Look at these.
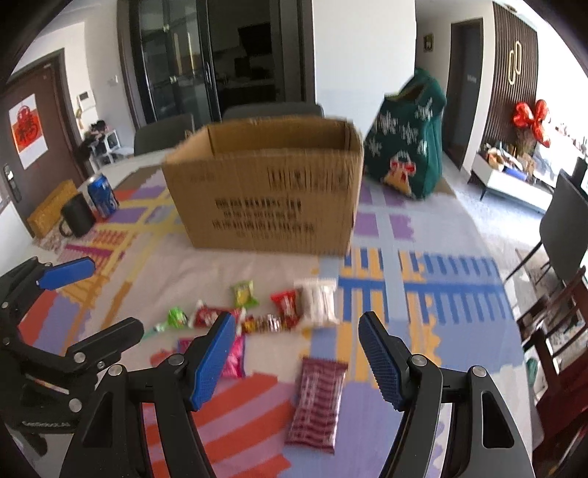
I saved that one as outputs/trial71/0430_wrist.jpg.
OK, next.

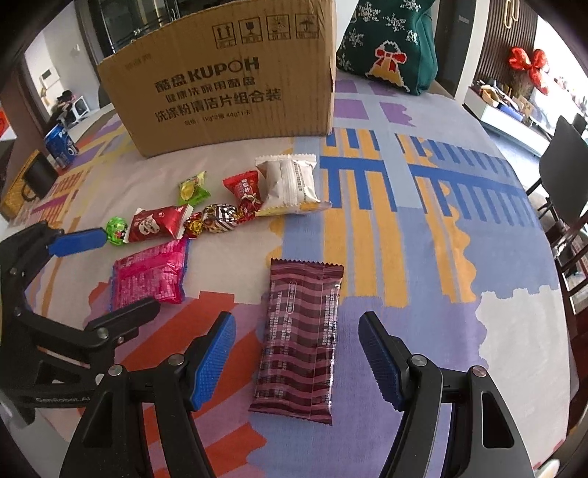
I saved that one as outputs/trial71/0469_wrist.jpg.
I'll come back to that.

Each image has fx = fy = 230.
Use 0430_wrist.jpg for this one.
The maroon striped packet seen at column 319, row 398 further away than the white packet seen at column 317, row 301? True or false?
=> false
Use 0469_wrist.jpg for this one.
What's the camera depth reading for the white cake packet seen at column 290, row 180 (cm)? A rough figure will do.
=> 15
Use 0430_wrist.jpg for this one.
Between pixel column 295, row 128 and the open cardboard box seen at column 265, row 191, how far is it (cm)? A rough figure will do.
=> 15
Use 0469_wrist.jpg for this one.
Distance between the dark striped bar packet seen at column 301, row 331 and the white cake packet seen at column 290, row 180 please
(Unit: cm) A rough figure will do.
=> 10
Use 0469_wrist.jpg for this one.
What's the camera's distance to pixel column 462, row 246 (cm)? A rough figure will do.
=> 15
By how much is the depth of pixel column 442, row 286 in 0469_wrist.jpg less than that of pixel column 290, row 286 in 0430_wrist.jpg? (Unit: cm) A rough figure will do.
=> 14
